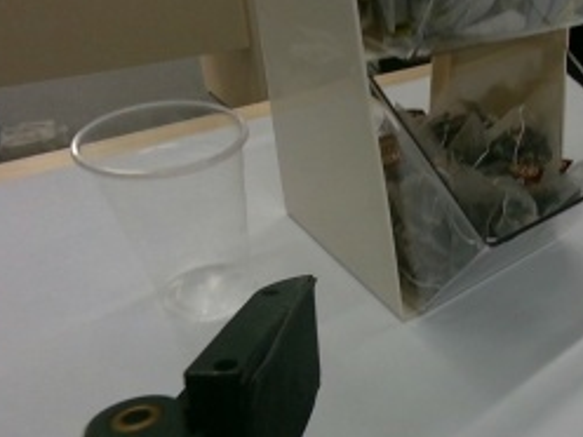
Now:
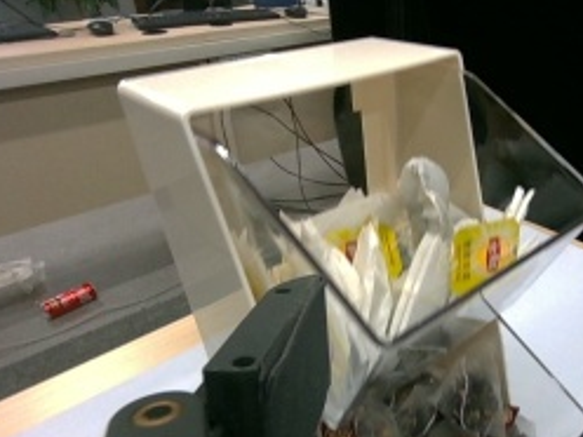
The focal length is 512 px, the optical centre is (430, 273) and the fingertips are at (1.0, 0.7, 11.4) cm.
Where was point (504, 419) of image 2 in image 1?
[558, 166]
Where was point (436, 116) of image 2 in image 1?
out of view
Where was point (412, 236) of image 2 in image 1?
out of view
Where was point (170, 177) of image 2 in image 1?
out of view
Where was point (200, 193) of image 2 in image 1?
out of view
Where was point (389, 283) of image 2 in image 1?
out of view
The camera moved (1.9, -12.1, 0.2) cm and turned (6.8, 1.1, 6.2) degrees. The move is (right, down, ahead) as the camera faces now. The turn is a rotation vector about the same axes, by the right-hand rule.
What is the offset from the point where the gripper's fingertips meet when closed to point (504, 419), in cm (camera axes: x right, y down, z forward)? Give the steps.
In image 1: (558, 166)
Lens distortion: small
Without the rotation = (558, 166) rotated by (-6.8, -1.1, -6.2) degrees = (537, 216)
Parallax in y = 216 - 419 = -203 px
Pixels from centre = 216 - 273 = -57 px
Depth = (focal length * move down - pixels from centre * move ahead) / parallax = (512 * (-12.1) - (-57) * 0.2) / (-203) = (-6195.2 - (-11.4)) / (-203) = -6183.8 / (-203) = 30.5 cm
Right of the camera = (x - centre x) * depth / focal length = (504 - 430) * 30.5 / 512 = 4.4 cm
Down from the camera = (y - centre y) * depth / focal length = (419 - 273) * 30.5 / 512 = 8.7 cm
From the fingertips = (right, down, depth) - fingertips = (4.4, 8.7, 30.5) - (1.0, 0.7, 11.4) = (3.4, 8.0, 19.1) cm
Between the fingers? no
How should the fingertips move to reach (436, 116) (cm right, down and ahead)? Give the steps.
In image 1: out of view, so can't triangulate
Depth ~ 26.7 cm
Right of the camera = (x - centre x) * depth / focal length = (436 - 430) * 26.7 / 512 = 0.3 cm
Down from the camera = (y - centre y) * depth / focal length = (116 - 273) * 26.7 / 512 = -8.2 cm
From the fingertips = (right, down, depth) - fingertips = (0.3, -8.2, 26.7) - (1.0, 0.7, 11.4) = (-0.7, -8.9, 15.3) cm
Between the fingers? no
